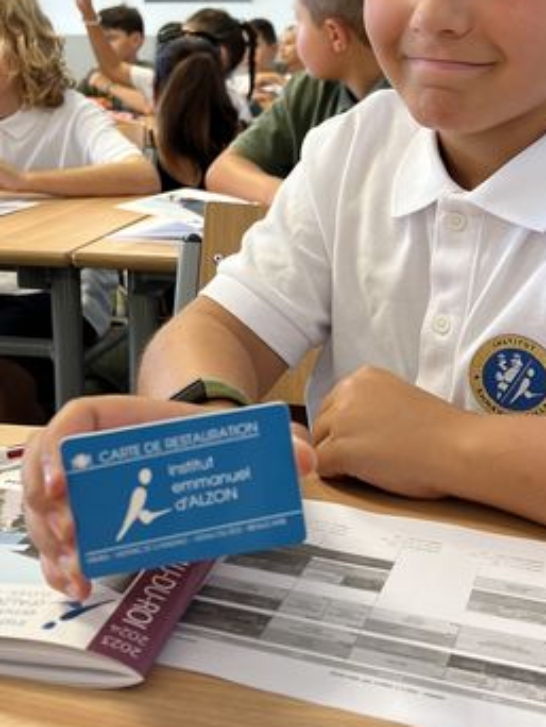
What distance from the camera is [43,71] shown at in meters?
2.34

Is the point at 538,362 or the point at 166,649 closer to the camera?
the point at 166,649

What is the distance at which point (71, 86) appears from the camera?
2.46 m

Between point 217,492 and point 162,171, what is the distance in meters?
2.23

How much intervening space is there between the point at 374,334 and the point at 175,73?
71.1 inches

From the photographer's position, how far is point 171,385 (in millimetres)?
824

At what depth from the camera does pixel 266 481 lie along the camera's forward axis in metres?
0.51

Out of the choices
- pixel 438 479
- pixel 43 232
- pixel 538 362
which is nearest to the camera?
pixel 438 479

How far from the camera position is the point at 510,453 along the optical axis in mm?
652

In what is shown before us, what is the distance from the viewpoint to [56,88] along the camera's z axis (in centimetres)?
240

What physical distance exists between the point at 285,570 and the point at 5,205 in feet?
5.91

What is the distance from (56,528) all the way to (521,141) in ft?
1.93

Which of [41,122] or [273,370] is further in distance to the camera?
[41,122]

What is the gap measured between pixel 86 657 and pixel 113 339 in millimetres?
1759

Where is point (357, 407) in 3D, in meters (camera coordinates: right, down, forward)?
(0.07, 0.03, 0.71)

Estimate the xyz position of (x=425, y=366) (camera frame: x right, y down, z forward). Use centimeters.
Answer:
(15, 0, 91)

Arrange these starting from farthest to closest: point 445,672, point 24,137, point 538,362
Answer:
point 24,137 > point 538,362 > point 445,672

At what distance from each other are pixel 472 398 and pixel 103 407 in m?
0.41

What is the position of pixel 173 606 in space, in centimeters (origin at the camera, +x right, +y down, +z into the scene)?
(-6, 14, 55)

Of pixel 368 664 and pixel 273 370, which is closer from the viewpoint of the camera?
pixel 368 664

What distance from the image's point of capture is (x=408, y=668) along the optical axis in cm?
51

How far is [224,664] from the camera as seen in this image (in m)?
0.51

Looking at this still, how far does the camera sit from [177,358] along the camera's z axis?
86cm
